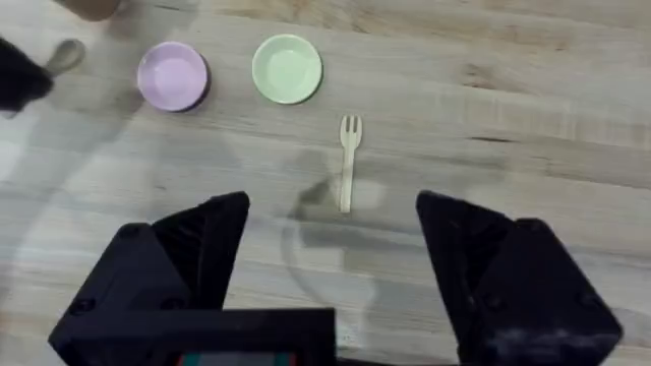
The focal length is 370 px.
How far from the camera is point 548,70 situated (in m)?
0.43

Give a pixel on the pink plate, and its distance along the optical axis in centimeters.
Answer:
[174, 75], 43.0 centimeters

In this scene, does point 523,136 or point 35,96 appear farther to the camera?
point 523,136

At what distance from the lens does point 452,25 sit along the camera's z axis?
0.43 metres

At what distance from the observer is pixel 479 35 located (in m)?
0.43

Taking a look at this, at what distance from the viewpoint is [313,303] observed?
435 mm

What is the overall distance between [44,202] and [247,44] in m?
0.30

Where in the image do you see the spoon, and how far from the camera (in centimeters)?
(66,56), 43.6 centimeters

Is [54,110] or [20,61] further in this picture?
[54,110]

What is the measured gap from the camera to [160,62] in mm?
430

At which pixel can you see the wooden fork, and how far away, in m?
(349,161), 0.430 m

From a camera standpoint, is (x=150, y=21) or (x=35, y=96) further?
(x=150, y=21)

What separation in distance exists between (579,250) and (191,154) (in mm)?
465

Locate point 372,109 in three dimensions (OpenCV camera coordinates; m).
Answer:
(0.050, -0.080, 0.433)

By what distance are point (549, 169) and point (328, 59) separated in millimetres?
287

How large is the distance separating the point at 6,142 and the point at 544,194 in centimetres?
63.3

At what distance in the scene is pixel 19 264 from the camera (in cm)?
43.8

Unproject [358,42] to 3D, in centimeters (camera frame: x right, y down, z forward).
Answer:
(3.3, -15.8, 43.2)

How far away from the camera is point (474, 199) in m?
0.43

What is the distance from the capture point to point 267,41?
1.387 feet
